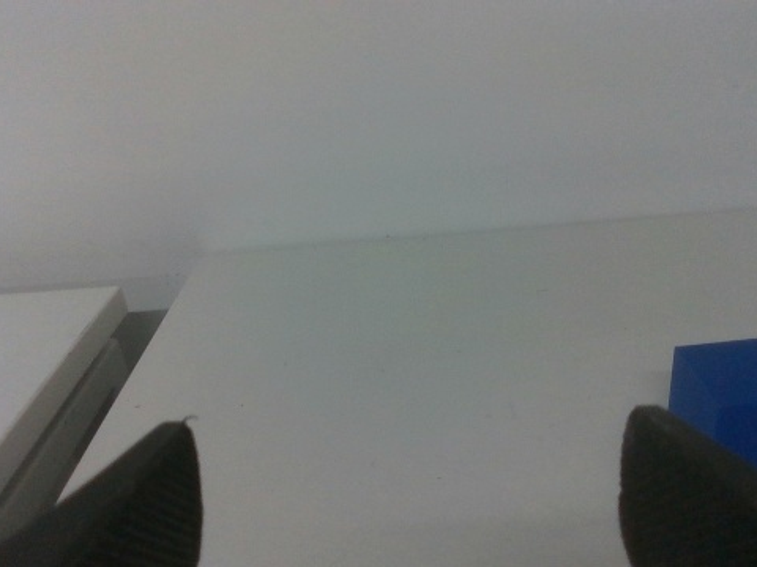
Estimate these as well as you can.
Question: Estimate the left/right move needed to align the gripper with the small matte dark blue cube seen at <748, 396>. I need it in centimeters. Answer in JSON. Count right as positive.
Answer: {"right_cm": 15.7}

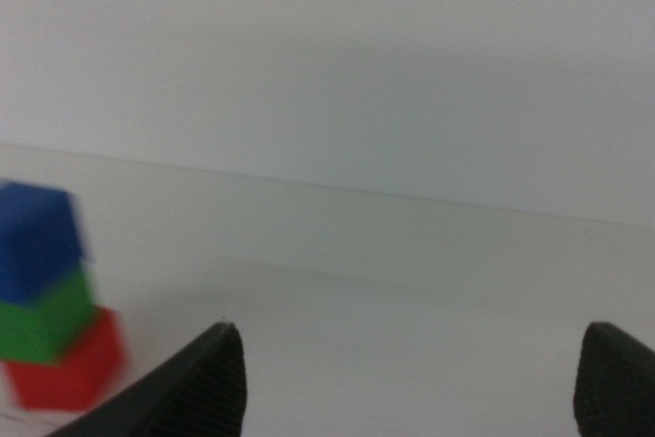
Question: Estimate the left/right move needed to align the gripper with the small matte dark blue cube seen at <38, 250>. I need it in centimeters. Answer in JSON. Positive means right.
Answer: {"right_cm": -20.6}

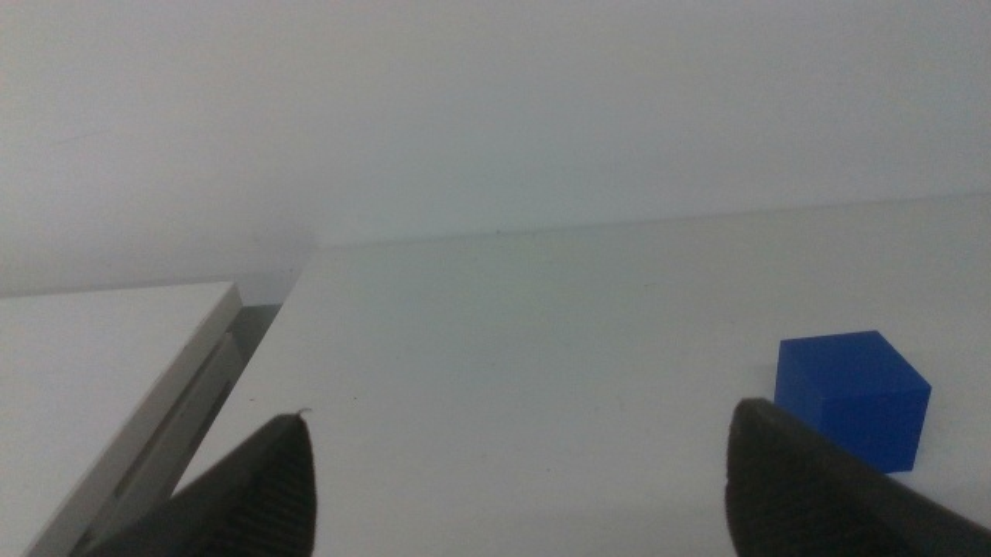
Question: Estimate the left/right move needed to align the gripper with the small matte dark blue cube seen at <852, 387>. I need it in centimeters. Answer in JSON. Positive means right.
Answer: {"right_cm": 15.8}

